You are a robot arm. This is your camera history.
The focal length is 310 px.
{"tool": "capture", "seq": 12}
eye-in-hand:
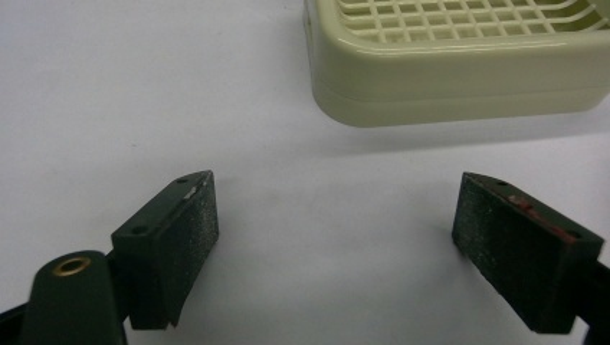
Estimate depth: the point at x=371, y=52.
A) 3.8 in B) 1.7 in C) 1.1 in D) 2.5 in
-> A
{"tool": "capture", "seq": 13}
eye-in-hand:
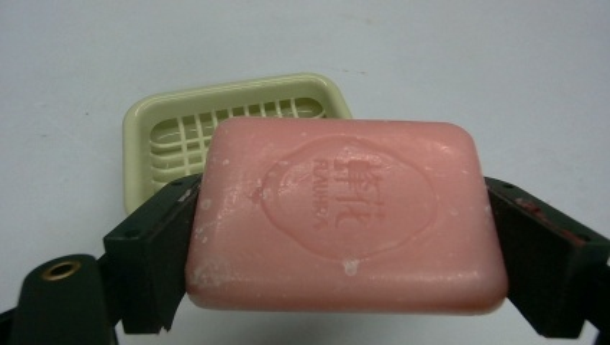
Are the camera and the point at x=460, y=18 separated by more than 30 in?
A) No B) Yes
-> A
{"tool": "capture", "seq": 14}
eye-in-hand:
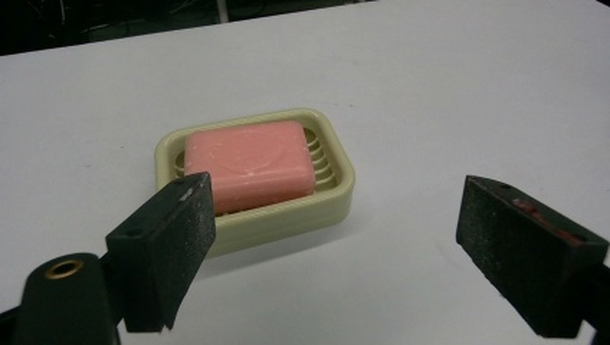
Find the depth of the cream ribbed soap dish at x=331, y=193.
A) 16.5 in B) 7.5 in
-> B
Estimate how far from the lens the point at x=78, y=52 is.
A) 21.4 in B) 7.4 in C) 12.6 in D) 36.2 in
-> C
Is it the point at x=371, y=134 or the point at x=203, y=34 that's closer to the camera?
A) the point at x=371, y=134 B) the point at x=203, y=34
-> A
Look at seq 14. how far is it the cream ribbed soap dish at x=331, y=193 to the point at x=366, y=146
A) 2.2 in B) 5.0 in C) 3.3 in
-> C
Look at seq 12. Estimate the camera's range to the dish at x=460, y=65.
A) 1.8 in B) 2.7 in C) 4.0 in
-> C
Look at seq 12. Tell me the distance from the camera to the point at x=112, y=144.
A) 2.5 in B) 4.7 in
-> B
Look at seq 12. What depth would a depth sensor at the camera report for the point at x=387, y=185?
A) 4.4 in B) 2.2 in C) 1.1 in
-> A
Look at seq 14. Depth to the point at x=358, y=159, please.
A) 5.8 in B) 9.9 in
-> B
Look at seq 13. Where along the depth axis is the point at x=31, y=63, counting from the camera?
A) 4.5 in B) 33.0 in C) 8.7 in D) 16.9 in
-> C
